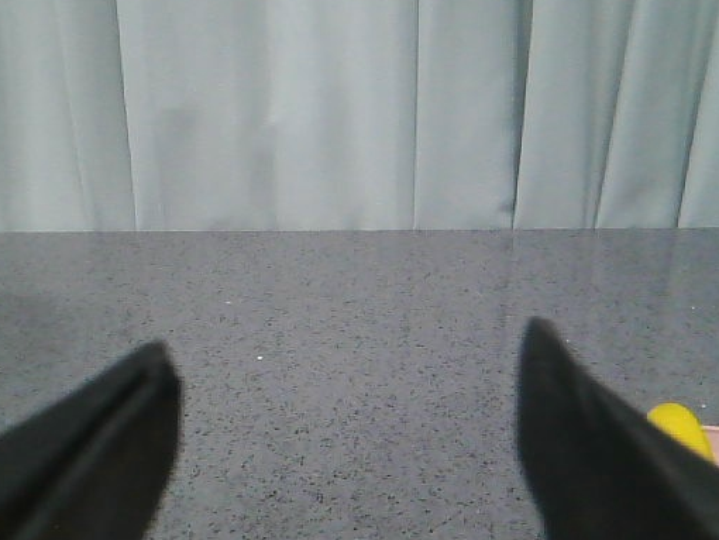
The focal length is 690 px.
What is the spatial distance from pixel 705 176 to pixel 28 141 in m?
0.757

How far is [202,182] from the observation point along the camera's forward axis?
77.6cm

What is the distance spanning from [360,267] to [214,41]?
27.9cm

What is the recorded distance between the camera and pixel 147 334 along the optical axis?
581 millimetres

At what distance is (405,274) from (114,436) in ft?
1.980

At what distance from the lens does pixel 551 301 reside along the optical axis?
0.630 meters

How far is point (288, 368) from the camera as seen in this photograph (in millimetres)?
532

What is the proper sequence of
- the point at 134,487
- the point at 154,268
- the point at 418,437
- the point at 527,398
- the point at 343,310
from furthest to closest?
the point at 154,268 → the point at 343,310 → the point at 418,437 → the point at 527,398 → the point at 134,487

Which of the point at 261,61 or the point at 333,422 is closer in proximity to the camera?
the point at 333,422

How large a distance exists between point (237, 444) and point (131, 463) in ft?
1.214

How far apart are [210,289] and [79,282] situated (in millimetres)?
130

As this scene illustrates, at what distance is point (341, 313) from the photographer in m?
0.611

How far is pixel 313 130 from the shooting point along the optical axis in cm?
75.6

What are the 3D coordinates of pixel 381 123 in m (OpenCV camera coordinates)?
(0.024, -0.160, 0.748)

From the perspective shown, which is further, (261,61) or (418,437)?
(261,61)

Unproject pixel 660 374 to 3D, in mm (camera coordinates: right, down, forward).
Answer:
(224, 77, 520)

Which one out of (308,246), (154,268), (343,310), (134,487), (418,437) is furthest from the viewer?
(308,246)

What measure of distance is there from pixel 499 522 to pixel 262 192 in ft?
1.619

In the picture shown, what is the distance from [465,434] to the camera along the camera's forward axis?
455mm

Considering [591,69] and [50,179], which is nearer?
[591,69]

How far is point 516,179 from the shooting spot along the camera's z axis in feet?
2.547

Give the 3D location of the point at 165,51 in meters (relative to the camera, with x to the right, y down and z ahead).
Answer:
(-0.201, -0.227, 0.713)

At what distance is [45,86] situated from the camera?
2.418 feet
